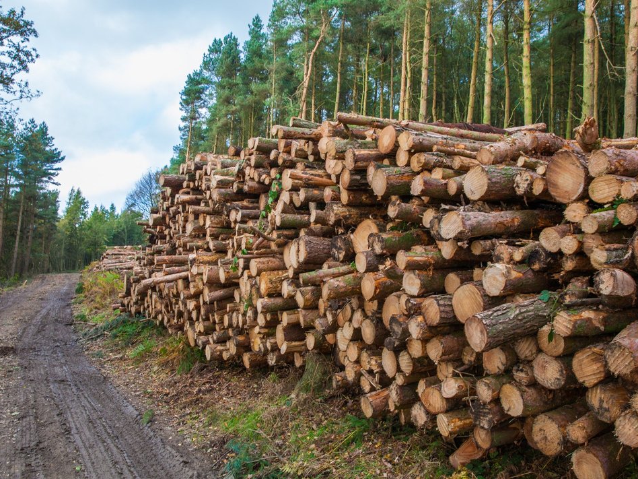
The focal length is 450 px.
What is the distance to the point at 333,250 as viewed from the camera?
5.33 meters

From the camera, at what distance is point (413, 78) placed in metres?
25.4

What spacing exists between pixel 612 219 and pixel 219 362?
21.0ft

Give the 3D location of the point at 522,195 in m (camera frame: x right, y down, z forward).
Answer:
(1.70, -0.37, 3.78)

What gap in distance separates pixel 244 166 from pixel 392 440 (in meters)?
4.56

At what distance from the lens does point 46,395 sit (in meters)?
6.97

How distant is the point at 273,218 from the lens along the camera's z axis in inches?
243

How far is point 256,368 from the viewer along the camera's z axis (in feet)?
23.4

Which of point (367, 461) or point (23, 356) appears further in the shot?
point (23, 356)

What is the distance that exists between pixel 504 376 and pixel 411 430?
1.52 metres

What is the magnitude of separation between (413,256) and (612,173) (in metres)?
1.61

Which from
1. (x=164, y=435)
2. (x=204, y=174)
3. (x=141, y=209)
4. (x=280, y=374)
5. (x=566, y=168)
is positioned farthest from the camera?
(x=141, y=209)

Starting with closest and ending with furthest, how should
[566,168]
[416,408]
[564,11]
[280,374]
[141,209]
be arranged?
[566,168] → [416,408] → [280,374] → [564,11] → [141,209]

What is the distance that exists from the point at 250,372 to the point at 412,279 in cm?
407

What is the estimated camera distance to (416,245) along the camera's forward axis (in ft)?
14.5

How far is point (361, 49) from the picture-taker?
88.0 feet

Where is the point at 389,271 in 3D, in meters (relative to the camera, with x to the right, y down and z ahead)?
(0.69, 0.31, 4.46)

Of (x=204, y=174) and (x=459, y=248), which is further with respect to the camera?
(x=204, y=174)

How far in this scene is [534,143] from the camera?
421 cm

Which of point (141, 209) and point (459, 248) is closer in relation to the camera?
point (459, 248)

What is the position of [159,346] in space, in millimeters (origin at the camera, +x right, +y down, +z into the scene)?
(-3123, 2090, 8921)

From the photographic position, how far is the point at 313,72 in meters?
27.8

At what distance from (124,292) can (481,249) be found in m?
10.8
